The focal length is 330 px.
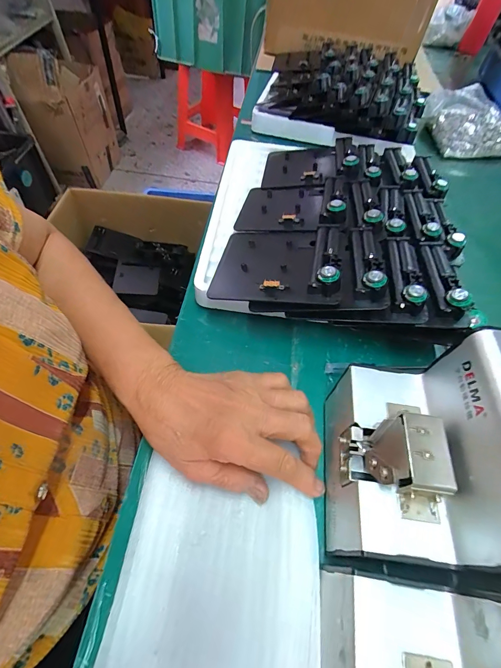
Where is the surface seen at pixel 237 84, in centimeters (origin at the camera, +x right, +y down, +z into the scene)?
(-6.5, -125.1, 164.0)

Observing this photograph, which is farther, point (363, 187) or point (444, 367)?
point (363, 187)

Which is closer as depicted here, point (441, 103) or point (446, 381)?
point (446, 381)

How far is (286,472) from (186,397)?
0.096m

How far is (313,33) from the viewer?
77.4 cm

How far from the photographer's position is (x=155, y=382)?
10.61 inches

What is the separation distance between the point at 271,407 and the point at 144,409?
0.101 meters

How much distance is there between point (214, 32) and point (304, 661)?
5.745ft

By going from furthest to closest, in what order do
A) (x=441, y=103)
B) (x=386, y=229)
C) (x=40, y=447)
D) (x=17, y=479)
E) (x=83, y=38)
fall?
1. (x=83, y=38)
2. (x=441, y=103)
3. (x=386, y=229)
4. (x=40, y=447)
5. (x=17, y=479)

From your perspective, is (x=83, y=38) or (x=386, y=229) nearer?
(x=386, y=229)

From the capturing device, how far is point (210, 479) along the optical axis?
0.829 feet

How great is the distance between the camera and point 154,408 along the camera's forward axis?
258 millimetres

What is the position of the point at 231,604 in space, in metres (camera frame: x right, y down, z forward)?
(-0.013, 0.188, 0.227)

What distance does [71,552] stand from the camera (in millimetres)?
253

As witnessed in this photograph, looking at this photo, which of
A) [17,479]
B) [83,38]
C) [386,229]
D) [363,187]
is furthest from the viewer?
[83,38]

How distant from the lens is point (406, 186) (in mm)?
454

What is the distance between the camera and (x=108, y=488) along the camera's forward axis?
0.993ft

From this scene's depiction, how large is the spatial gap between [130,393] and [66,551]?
4.99 inches

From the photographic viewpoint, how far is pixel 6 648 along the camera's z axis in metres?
0.203

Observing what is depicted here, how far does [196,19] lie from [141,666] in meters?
1.782

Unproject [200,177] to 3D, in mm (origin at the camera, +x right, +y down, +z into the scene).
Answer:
(-276, -871, 1814)

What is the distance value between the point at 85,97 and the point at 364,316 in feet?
5.517

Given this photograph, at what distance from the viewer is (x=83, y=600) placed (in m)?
0.297
